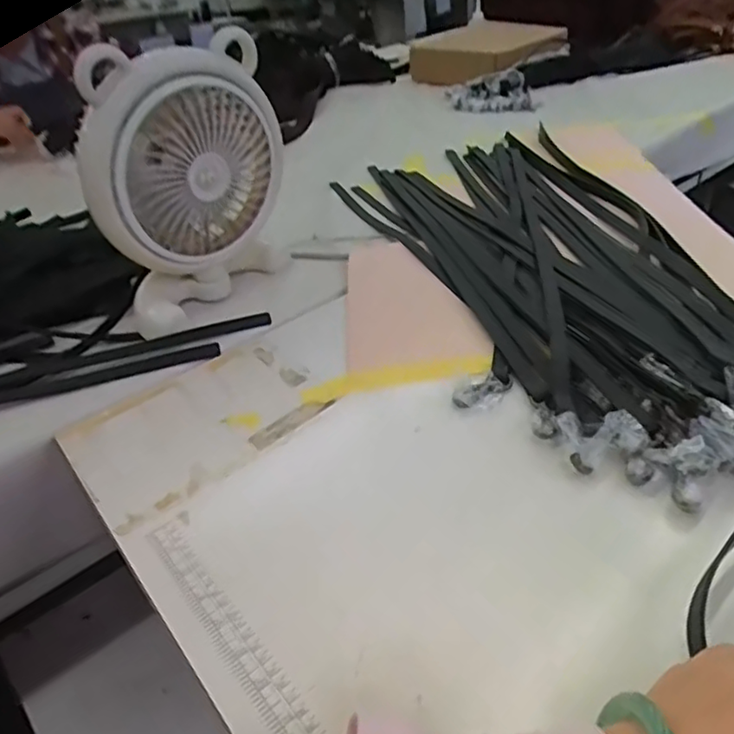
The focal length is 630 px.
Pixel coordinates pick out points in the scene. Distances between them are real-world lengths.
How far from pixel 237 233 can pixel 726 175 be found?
1.30m

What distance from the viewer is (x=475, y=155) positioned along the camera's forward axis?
106.2 centimetres

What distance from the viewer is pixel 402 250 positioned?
0.77 metres

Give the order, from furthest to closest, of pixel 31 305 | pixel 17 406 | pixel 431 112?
1. pixel 431 112
2. pixel 31 305
3. pixel 17 406

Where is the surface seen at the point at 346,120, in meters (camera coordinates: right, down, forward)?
(-0.046, -0.555, 1.415)

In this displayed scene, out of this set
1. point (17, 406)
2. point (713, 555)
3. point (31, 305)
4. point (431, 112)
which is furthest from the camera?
point (431, 112)

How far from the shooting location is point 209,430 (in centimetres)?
53.7

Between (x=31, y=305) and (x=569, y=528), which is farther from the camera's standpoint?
(x=31, y=305)

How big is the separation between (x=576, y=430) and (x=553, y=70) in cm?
124.5

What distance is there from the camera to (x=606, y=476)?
449 millimetres

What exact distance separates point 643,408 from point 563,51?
1.25m

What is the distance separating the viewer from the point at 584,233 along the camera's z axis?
748mm

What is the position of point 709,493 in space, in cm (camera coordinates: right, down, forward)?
(23.2, 8.6, 42.5)

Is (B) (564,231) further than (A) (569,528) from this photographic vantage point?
Yes

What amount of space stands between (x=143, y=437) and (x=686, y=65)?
1560 mm

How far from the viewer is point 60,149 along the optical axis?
4.595 feet

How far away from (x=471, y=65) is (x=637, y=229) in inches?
35.21

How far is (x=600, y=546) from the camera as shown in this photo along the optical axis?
0.40 meters

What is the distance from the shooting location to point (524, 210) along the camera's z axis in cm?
81.7

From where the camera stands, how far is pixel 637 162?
38.81 inches

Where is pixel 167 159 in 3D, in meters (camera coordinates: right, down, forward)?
(-0.213, -0.221, 0.670)

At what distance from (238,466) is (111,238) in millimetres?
349

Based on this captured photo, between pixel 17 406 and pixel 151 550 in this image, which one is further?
pixel 17 406
